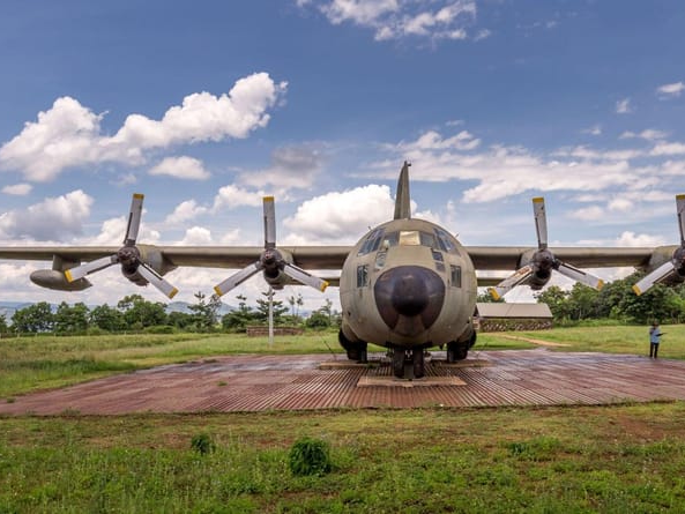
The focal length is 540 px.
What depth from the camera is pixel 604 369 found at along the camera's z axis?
1502cm

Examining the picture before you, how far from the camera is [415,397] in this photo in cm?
1038

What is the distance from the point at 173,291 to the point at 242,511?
1494 centimetres

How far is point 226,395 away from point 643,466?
27.3 feet

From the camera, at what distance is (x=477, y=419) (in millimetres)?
7948

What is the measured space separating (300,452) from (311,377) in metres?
9.12

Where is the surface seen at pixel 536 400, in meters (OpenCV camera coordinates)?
(3.64, 2.69, 9.63)

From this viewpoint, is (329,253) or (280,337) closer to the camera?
(329,253)

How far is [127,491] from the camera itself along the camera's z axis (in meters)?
4.99

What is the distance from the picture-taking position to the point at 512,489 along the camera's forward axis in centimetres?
456

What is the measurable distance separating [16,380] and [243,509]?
13.6 meters

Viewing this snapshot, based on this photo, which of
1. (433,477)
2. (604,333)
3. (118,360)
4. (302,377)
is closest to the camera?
(433,477)

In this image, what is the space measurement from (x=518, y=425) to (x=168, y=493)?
4.71 meters

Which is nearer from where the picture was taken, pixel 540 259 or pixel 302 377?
pixel 302 377

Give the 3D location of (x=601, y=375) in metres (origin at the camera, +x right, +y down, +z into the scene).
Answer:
(6.78, 3.13, 13.27)

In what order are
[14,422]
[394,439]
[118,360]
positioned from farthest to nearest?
1. [118,360]
2. [14,422]
3. [394,439]

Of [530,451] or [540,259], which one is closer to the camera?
[530,451]

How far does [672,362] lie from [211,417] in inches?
614

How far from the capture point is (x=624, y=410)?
8343 millimetres

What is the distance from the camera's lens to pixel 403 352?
12997 millimetres

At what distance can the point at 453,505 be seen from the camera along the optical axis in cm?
430

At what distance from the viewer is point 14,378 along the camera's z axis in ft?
52.1

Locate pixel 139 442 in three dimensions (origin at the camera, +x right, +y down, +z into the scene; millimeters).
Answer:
(-2502, 2337, 7125)
